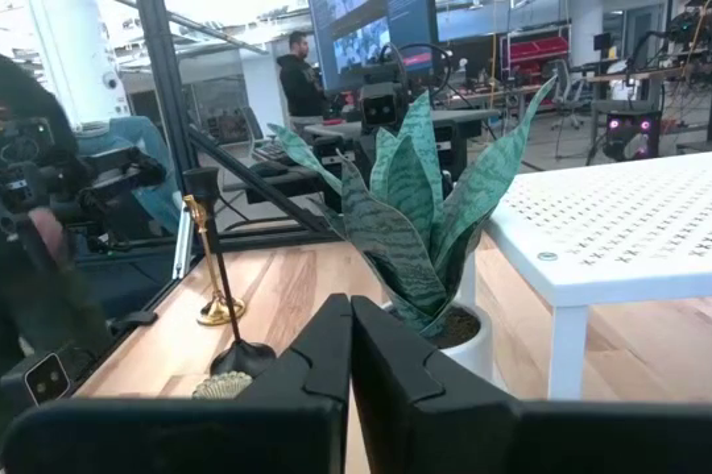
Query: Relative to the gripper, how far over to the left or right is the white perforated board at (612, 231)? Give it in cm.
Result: 16.3 centimeters right
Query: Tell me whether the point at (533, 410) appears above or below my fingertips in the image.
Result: below
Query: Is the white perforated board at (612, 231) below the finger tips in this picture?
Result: no
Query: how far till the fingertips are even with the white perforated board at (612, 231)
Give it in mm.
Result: 135 millimeters
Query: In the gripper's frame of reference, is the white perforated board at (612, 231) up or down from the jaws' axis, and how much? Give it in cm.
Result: 2.6 centimeters down
